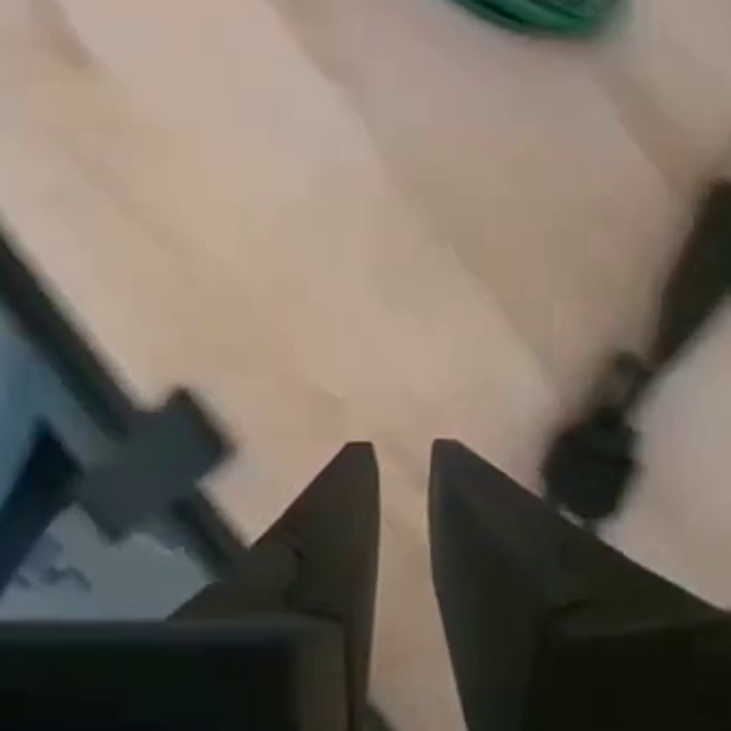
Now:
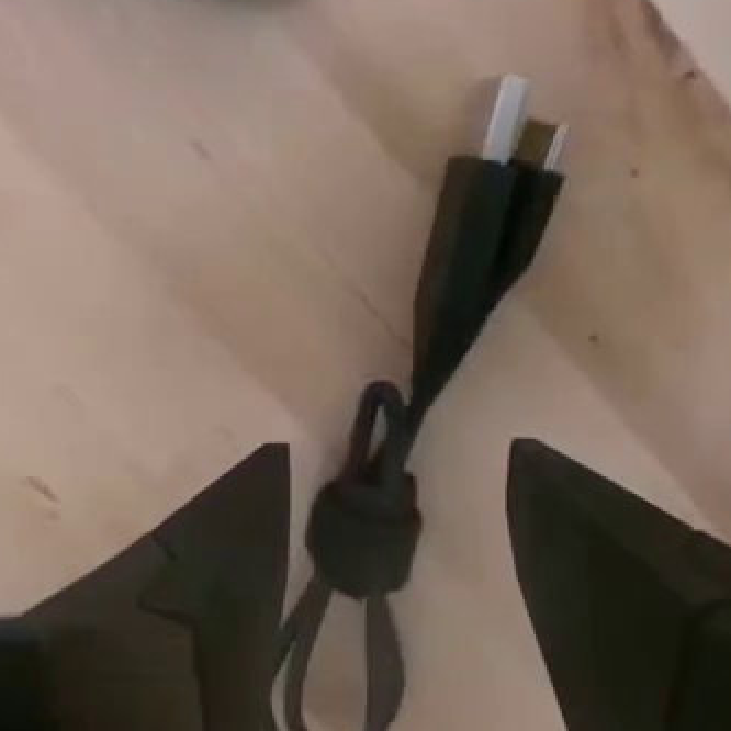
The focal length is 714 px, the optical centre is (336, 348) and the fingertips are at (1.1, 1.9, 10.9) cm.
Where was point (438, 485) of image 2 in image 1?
[655, 442]
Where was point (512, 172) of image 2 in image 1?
out of view
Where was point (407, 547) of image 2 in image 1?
[617, 487]
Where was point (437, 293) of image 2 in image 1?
[682, 288]
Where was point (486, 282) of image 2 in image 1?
[726, 283]
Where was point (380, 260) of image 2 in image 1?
[638, 251]
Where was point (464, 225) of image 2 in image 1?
[716, 236]
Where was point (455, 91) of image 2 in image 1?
[724, 127]
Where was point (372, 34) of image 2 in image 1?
[661, 80]
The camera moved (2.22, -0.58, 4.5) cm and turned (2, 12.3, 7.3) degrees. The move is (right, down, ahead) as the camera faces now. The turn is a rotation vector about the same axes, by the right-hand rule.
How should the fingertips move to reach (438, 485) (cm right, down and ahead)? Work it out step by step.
In image 1: (655, 442)
Lens distortion: small
Without the rotation = (655, 442) rotated by (-2, -12.3, -7.3) degrees = (496, 431)
Shift in x = 496 - 438 = 58 px
Pixels from centre = 496 - 336 = 160 px
Depth = (focal length * move right - pixels from centre * move ahead) / shift = (714 * 2.22 - 160 * 4.5) / 58 = (1585.08 - 720) / 58 = 865.08 / 58 = 14.9 cm
Right of the camera = (x - centre x) * depth / focal length = (438 - 336) * 14.9 / 714 = 2.1 cm
Down from the camera = (y - centre y) * depth / focal length = (485 - 348) * 14.9 / 714 = 2.9 cm
From the fingertips = (right, down, depth) - fingertips = (2.1, 2.9, 14.9) - (1.1, 1.9, 10.9) = (1.0, 1.0, 4.0) cm
If I closed now, would that point be between the fingertips? no
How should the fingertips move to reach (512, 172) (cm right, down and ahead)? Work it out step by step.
In image 1: out of view, so can't triangulate
Estimated depth ≈ 11.6 cm
Right of the camera = (x - centre x) * depth / focal length = (512 - 336) * 11.6 / 714 = 2.9 cm
Down from the camera = (y - centre y) * depth / focal length = (172 - 348) * 11.6 / 714 = -2.9 cm
From the fingertips = (right, down, depth) - fingertips = (2.9, -2.9, 11.6) - (1.1, 1.9, 10.9) = (1.8, -4.8, 0.7) cm
If I closed now, would that point be between the fingertips? no
